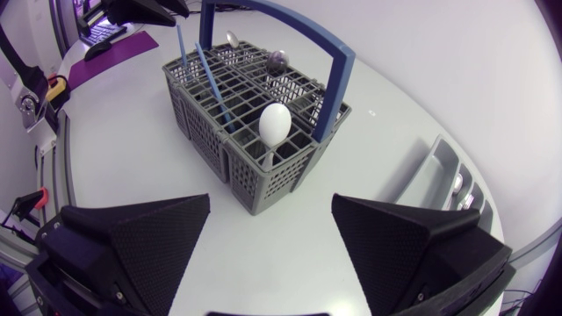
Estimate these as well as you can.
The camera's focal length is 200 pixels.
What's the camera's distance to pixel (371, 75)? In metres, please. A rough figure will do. around 0.57 m
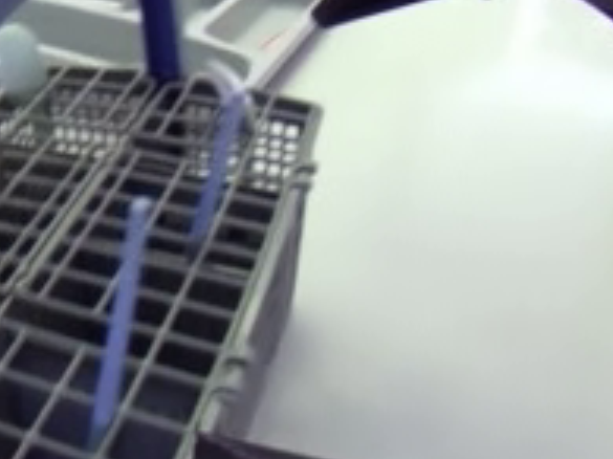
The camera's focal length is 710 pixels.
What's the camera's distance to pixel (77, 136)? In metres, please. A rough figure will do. around 0.28 m
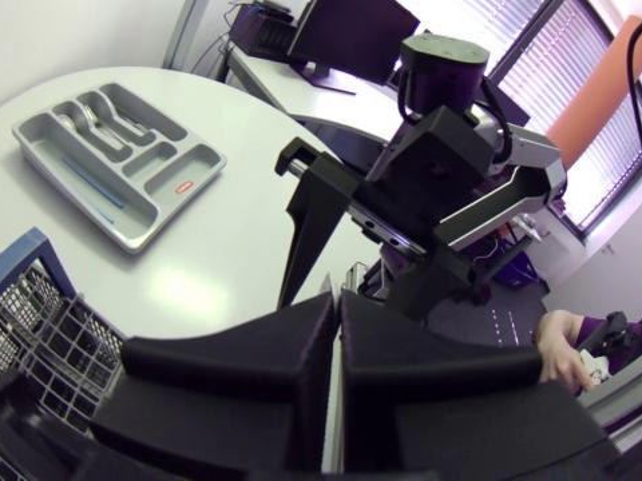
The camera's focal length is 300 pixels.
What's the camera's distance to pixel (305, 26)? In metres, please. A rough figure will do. around 0.94 m
